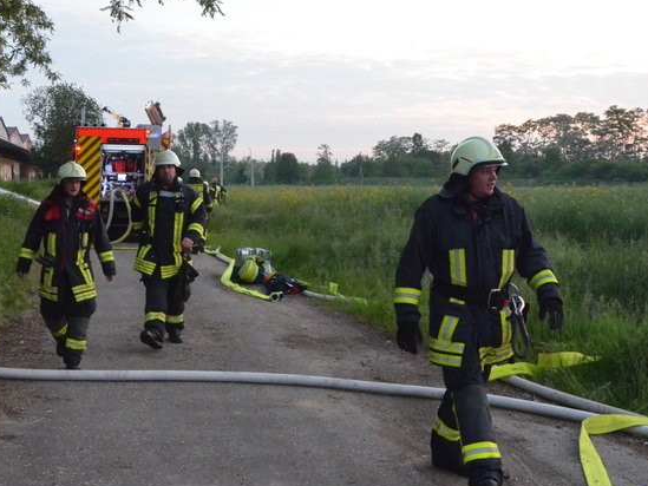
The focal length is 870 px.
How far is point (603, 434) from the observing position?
584 centimetres

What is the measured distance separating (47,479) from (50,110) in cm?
5336

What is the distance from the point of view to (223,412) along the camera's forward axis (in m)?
5.83

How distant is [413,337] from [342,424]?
53.2 inches

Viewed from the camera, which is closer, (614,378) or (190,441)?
(190,441)

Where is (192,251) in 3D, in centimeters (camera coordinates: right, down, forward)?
(-122, 8, 805)

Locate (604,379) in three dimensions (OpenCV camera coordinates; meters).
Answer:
(2.16, 1.06, 7.16)

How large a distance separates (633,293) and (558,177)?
35.9 metres

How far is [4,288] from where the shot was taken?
9515mm

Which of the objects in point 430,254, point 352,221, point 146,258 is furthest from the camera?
point 352,221

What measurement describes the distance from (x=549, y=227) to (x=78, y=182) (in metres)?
12.3

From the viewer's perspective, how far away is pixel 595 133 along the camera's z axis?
6696cm

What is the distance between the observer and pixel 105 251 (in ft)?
24.4

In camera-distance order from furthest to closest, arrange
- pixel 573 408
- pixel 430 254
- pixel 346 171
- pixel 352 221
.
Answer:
1. pixel 346 171
2. pixel 352 221
3. pixel 573 408
4. pixel 430 254

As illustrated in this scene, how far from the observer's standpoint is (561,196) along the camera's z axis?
2178 centimetres

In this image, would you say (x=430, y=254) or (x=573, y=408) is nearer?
(x=430, y=254)

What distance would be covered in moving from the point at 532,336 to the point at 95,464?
470 cm

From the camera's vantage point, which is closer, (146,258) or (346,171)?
(146,258)

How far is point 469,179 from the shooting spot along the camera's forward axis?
4.64m

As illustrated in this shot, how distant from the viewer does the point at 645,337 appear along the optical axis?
285 inches

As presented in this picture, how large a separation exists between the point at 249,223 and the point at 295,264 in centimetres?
1019

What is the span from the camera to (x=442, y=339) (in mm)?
4510

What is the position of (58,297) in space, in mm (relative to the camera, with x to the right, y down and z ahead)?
(-2143, 447, 6873)
